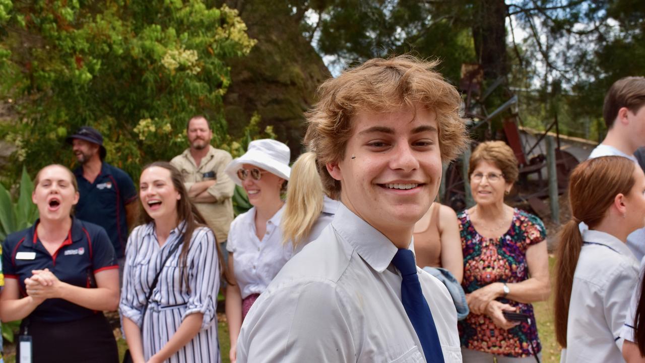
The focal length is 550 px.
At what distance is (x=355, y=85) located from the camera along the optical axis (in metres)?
1.48

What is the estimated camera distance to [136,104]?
7660mm

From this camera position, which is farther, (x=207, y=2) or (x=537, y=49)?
(x=537, y=49)

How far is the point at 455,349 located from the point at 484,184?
2.17m

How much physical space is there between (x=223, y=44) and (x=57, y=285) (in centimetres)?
559

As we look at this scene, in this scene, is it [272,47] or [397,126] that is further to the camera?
[272,47]

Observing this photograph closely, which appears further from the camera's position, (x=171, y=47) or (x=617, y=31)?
(x=617, y=31)

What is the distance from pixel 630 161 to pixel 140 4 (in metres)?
6.72

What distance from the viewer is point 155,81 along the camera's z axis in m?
7.66

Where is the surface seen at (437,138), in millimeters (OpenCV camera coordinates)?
(319, -119, 1540)

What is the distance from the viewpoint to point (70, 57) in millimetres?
6668

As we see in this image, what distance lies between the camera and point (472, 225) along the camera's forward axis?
3.59 meters

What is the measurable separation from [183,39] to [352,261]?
22.1 feet

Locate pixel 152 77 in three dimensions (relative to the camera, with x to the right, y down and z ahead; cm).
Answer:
(-225, -138, 734)

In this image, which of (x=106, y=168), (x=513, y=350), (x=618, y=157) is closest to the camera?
(x=618, y=157)

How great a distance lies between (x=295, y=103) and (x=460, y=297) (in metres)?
10.3

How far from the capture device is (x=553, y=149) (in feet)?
37.1

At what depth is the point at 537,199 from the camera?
40.6 feet

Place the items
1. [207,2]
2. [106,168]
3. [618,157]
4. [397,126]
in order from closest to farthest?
1. [397,126]
2. [618,157]
3. [106,168]
4. [207,2]

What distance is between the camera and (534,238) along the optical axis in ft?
11.3

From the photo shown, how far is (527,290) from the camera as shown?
131 inches

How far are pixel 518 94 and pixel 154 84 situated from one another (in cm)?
851

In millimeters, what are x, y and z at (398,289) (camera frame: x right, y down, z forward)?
(201, 287, 1468)
